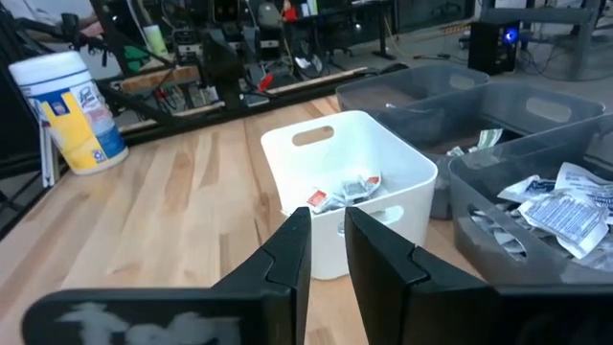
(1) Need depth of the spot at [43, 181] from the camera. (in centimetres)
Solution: 59.0
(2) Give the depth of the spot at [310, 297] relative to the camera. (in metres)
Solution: 0.270
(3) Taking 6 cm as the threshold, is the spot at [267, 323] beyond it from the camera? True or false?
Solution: False
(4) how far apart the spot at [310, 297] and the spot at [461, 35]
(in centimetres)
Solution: 572.3
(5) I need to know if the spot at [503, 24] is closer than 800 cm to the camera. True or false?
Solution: True
